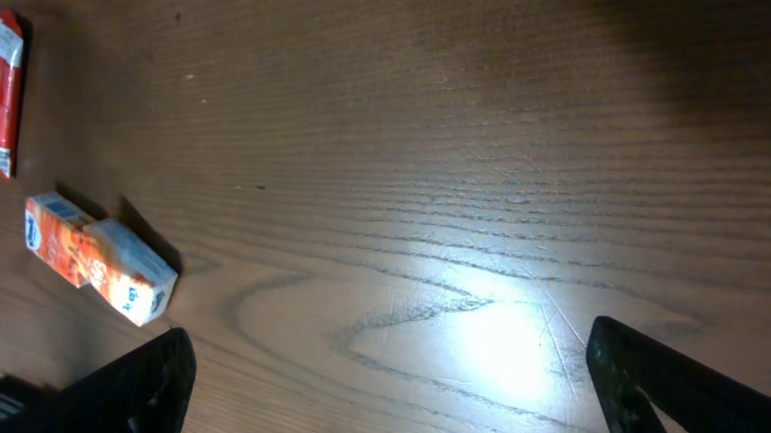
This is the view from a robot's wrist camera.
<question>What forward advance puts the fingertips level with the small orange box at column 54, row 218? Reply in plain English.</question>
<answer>The forward distance from the fingertips along the gripper's axis to the small orange box at column 54, row 218 is 8.3 inches.</answer>
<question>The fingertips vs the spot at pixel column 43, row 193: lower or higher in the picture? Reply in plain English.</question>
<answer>In the picture, the fingertips appear lower than the spot at pixel column 43, row 193.</answer>
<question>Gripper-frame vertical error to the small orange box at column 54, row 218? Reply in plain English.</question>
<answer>For the arm to point straight at the small orange box at column 54, row 218, its up/down shift in the end effector's frame is 2.4 inches down.</answer>
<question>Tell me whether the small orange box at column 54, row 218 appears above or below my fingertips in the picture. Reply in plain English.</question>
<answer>In the picture, the small orange box at column 54, row 218 is above the fingertips.</answer>
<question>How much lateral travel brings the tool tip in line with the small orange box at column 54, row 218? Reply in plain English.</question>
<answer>The side offset from the fingertips to the small orange box at column 54, row 218 works out to 10.5 inches left.</answer>
